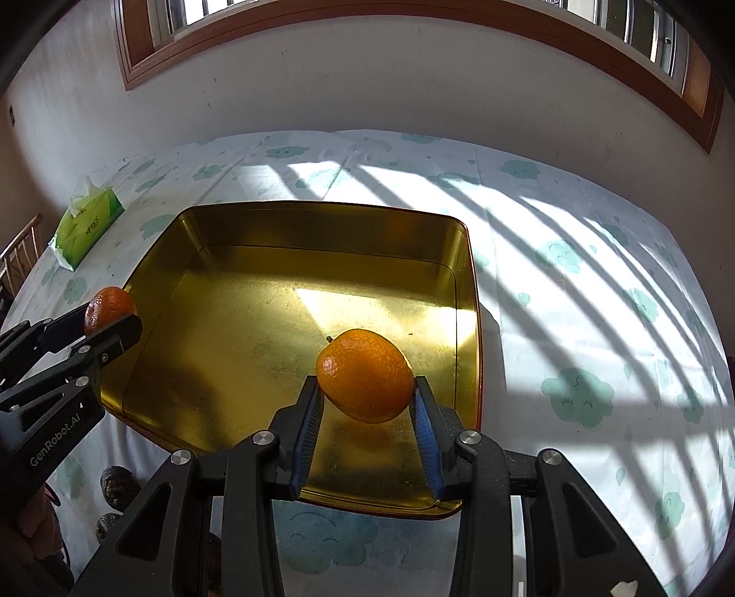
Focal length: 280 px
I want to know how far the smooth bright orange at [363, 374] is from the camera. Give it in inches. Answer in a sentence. Measured from the camera, the smooth bright orange at [363, 374] is 4 inches away.
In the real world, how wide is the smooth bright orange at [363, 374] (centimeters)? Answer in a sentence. From the image, the width of the smooth bright orange at [363, 374] is estimated at 4 centimeters.
